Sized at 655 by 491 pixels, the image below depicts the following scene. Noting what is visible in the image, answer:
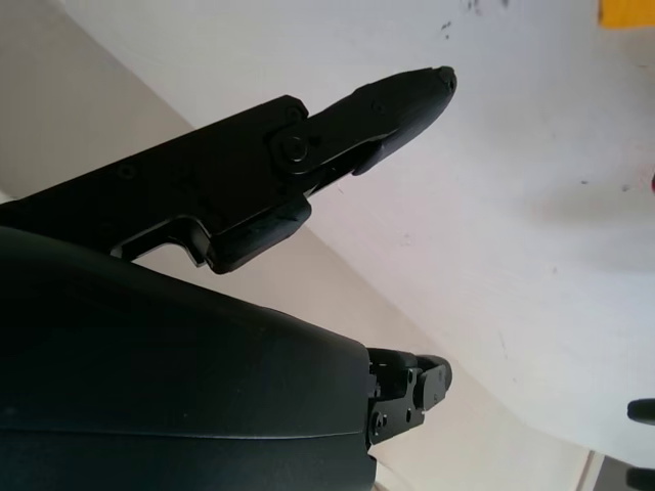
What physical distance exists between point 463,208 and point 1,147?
2.144 ft

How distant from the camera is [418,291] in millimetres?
643

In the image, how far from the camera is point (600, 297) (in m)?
0.388

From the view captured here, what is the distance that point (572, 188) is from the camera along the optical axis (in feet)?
1.005

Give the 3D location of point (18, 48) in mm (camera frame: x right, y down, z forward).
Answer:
(-460, -287, 580)

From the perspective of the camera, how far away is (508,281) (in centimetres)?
46.3

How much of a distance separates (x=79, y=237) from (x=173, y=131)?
654 mm

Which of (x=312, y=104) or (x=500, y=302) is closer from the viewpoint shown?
(x=312, y=104)

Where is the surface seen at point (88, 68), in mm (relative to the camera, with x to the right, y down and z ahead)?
(-378, -272, 608)

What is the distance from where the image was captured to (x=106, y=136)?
626 millimetres

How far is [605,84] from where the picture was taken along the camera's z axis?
0.232 meters

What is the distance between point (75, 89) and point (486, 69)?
2.013ft

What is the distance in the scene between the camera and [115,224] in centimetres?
7.2

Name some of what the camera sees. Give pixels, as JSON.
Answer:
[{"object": "yellow block", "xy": [626, 13]}]

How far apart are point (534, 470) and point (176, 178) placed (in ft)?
3.574

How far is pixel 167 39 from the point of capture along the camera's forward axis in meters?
0.488

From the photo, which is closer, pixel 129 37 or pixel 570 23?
pixel 570 23

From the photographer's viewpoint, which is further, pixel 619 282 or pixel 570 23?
pixel 619 282
